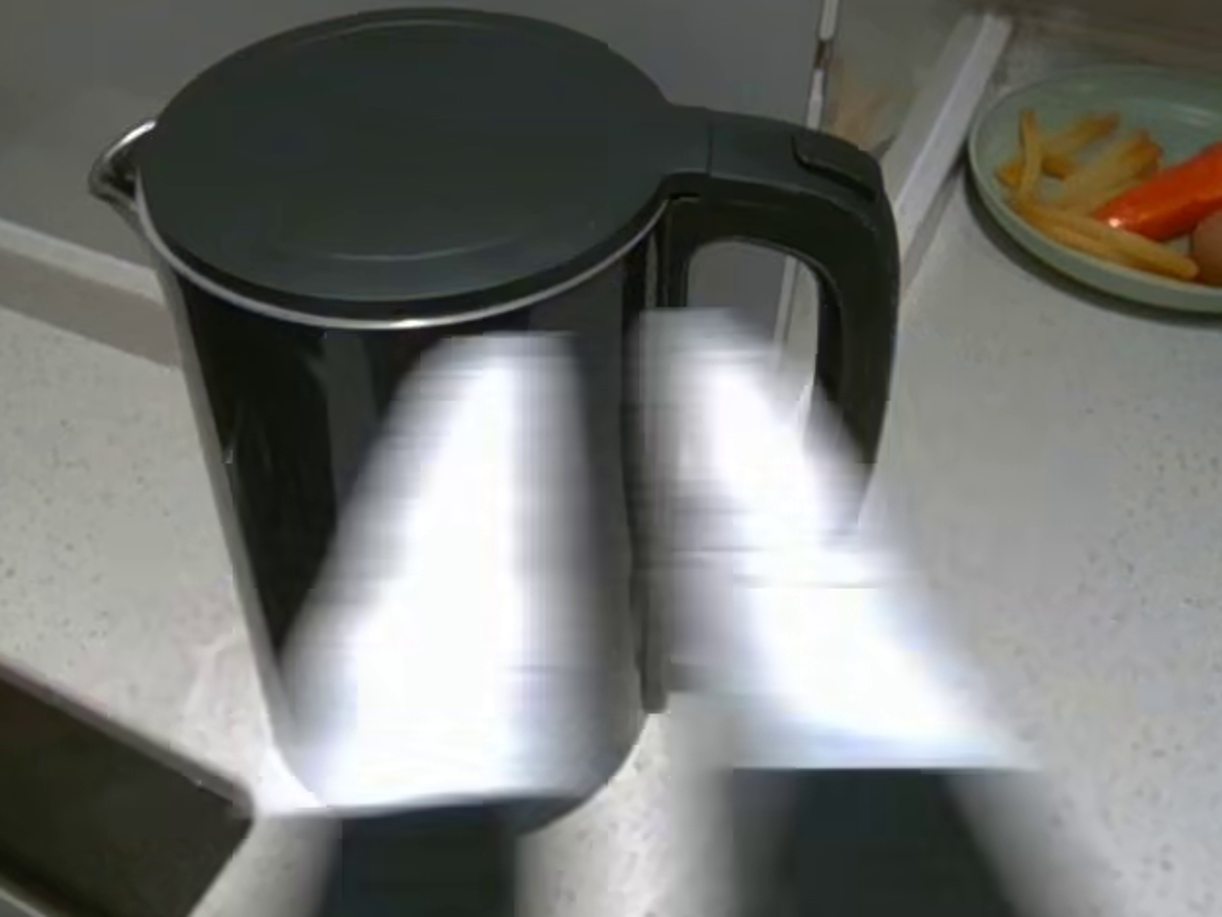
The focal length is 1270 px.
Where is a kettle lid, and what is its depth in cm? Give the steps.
Position in the image: (399, 169)
Opposite edges: (137, 164), (698, 164)
Apparent size = 698 - 137 = 561 px
Actual size ≈ 13.4 cm
Depth = focal length * actual size / apparent size = 1270 * 13.4 / 561 = 30.3 cm
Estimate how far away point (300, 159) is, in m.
0.302
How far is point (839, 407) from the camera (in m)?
0.342
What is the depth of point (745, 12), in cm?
35.7
